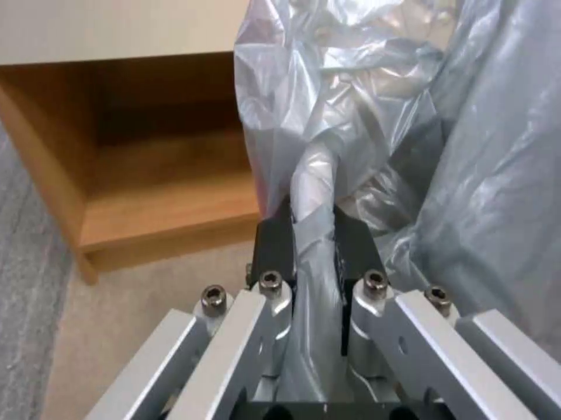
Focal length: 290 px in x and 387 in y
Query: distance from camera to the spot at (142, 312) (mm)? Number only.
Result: 440
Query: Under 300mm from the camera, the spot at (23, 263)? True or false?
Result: false
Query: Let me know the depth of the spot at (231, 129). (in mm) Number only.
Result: 612
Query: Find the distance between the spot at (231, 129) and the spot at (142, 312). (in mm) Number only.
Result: 321
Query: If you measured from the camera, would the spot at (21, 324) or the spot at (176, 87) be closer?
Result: spot at (21, 324)
